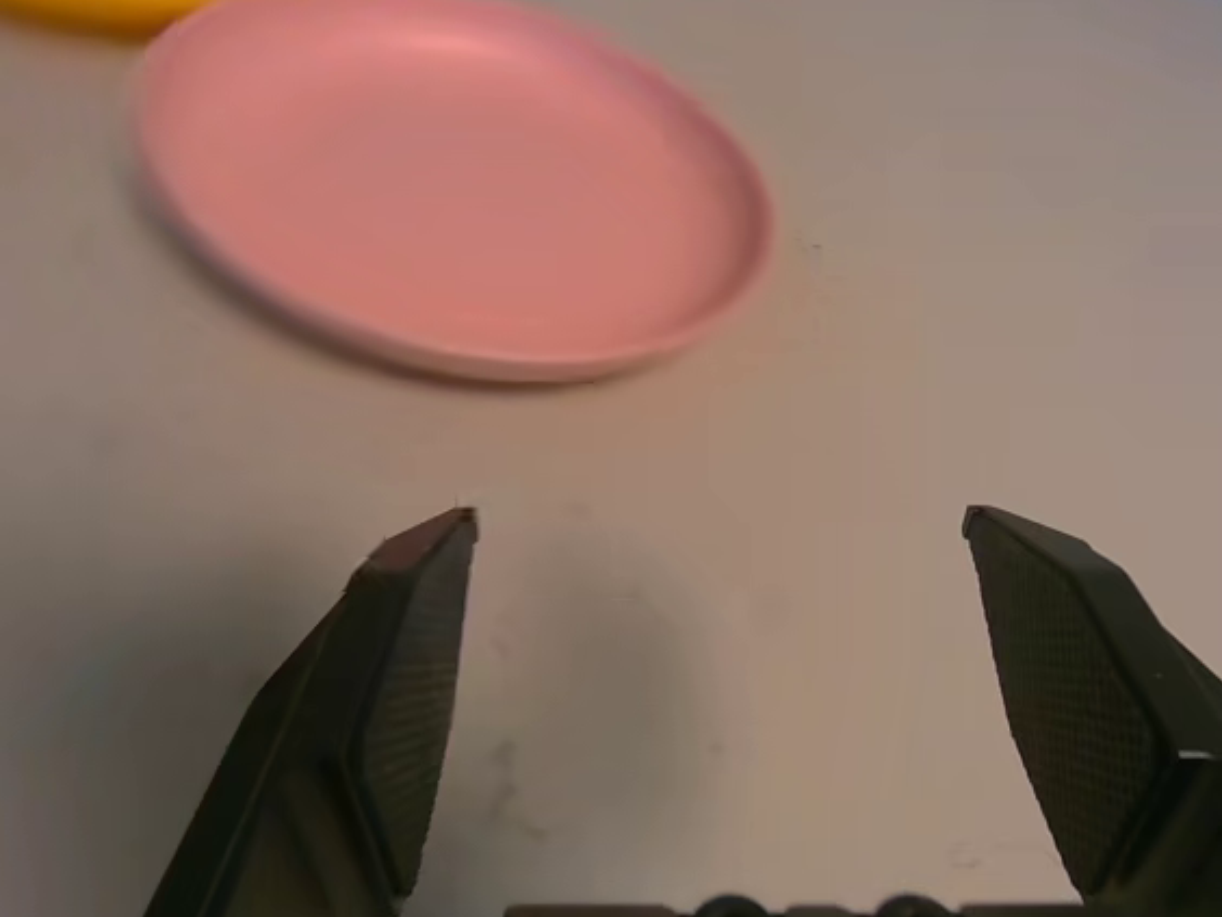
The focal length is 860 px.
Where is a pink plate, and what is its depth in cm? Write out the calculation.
Pixel: (449, 174)
Endpoints: (135, 130), (770, 236)
Size in pixels = √((770 - 135)² + (236 - 130)²) = 644 px
Physical size ≈ 19.5 cm
Distance = focal length × physical size / size in pixels = 860 × 19.5 / 644 = 26.0 cm
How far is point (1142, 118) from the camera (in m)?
0.52
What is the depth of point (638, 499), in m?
0.24
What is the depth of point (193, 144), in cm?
23.9
